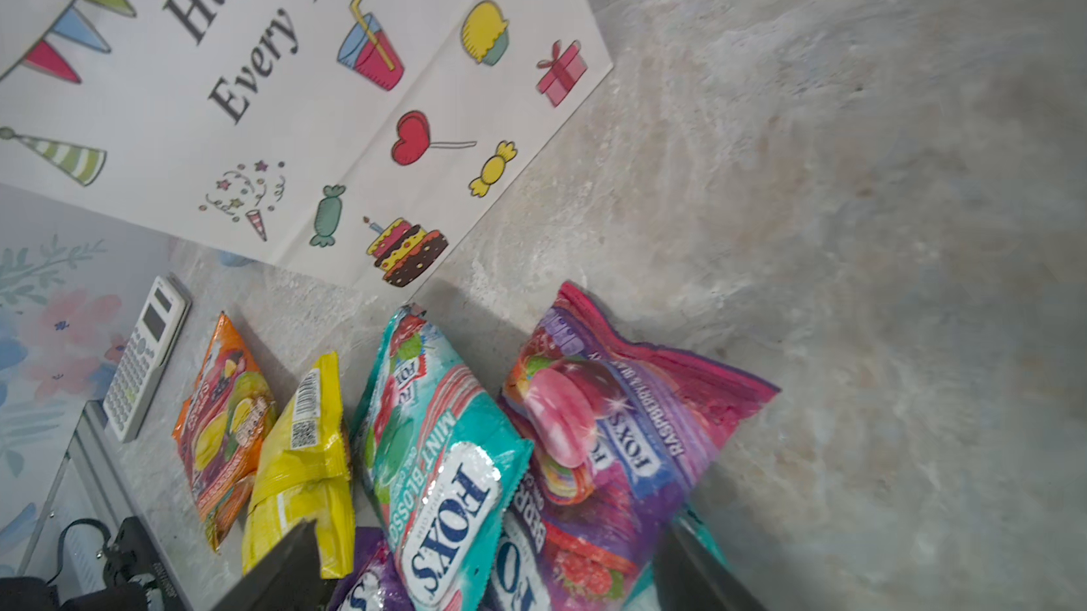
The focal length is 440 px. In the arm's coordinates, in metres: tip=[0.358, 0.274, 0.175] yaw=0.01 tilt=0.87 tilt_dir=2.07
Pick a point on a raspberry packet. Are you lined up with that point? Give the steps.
Raspberry packet: pixel (628, 414)
Going straight down, the gripper lands at: (611, 496)
Offset right in the picture ≈ 0.008 m
Offset up in the picture ≈ 0.030 m
Picture right, in the arm's axes = (cos(yaw), sin(yaw)) = (cos(0.01), sin(0.01)) = (1.000, 0.010)
Picture up, in the arm's axes = (-sin(yaw), cos(yaw)) = (-0.010, 1.000)
Move = offset right * picture right + offset up * picture up = 0.008 * (1.000, 0.010) + 0.030 * (-0.010, 1.000) = (0.008, 0.030) m
Target = tip + move = (0.358, 0.274) + (0.008, 0.030) = (0.366, 0.304) m
Distance to move = sqrt(0.008^2 + 0.030^2) = 0.031 m
Lined up (within 0.02 m)? 0.031 >= 0.02, so no
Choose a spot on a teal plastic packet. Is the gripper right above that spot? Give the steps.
Teal plastic packet: pixel (441, 454)
Going straight down, the gripper lands at: (611, 496)
Offset right in the picture ≈ -0.091 m
Offset up in the picture ≈ 0.013 m
Picture right, in the arm's axes = (cos(yaw), sin(yaw)) = (cos(0.01), sin(0.01)) = (1.000, 0.010)
Picture up, in the arm's axes = (-sin(yaw), cos(yaw)) = (-0.010, 1.000)
Move = offset right * picture right + offset up * picture up = -0.091 * (1.000, 0.010) + 0.013 * (-0.010, 1.000) = (-0.091, 0.012) m
Target = tip + move = (0.358, 0.274) + (-0.091, 0.012) = (0.267, 0.286) m
Distance to move = sqrt((-0.091)^2 + 0.012^2) = 0.092 m
Lined up (within 0.02 m)? 0.092 >= 0.02, so no
